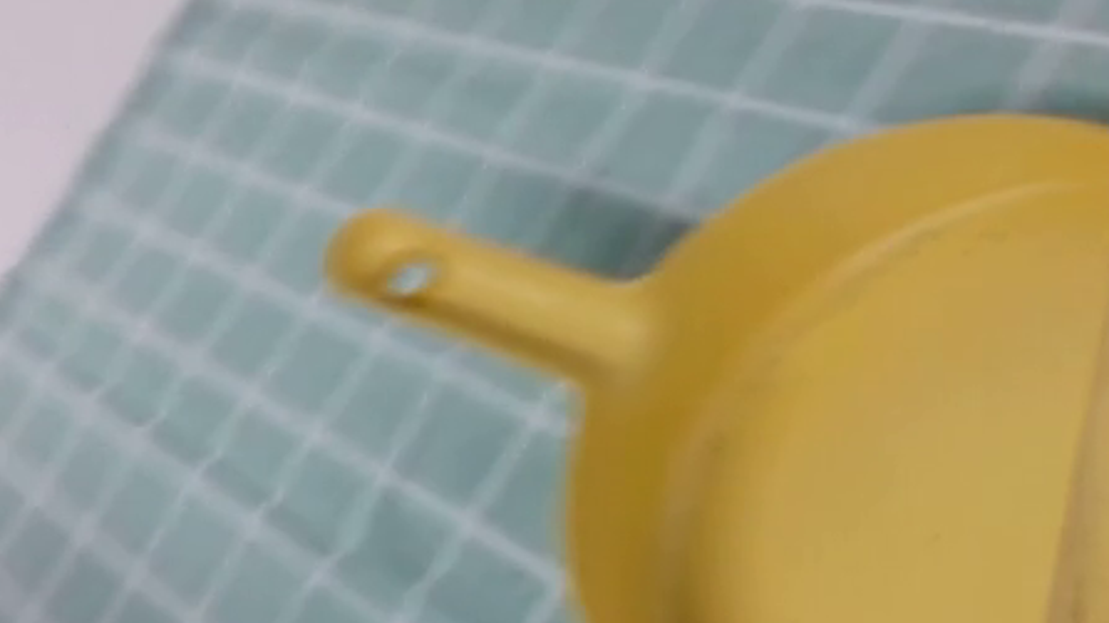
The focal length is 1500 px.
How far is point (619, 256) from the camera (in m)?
0.493
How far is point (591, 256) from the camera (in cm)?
50.1
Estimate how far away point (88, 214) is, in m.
0.710
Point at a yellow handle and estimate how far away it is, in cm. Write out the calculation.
Location: (581, 326)
Edges: (475, 338), (501, 250)
Size in pixels = sqrt((501 - 475)^2 + (338 - 250)^2) = 92 px
True size: about 2.7 cm
Distance = focal length * true size / size in pixels = 1500 * 2.7 / 92 = 44.0 cm
